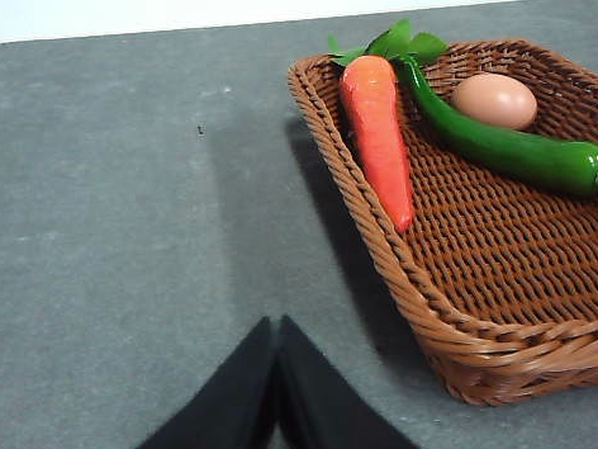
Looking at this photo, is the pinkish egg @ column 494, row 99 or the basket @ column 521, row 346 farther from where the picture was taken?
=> The pinkish egg, by depth.
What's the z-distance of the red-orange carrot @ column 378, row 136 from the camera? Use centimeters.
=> 35.7cm.
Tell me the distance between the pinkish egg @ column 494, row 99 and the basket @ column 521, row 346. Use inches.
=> The distance is about 9.9in.
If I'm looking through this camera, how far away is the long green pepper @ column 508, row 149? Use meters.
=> Roughly 0.368m.
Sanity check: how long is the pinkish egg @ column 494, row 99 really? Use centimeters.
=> around 5.9cm
